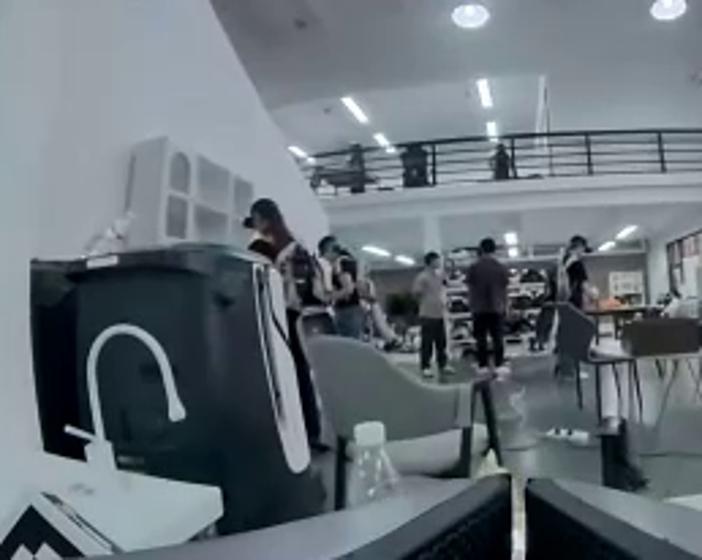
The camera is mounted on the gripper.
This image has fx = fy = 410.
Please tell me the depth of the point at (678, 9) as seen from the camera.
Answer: 363.0cm
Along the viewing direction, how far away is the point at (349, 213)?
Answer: 616.7cm
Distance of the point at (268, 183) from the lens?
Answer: 381.9cm
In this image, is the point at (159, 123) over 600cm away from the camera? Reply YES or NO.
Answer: NO
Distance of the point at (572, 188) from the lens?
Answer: 501.7cm
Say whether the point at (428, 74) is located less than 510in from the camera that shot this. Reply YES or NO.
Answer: YES
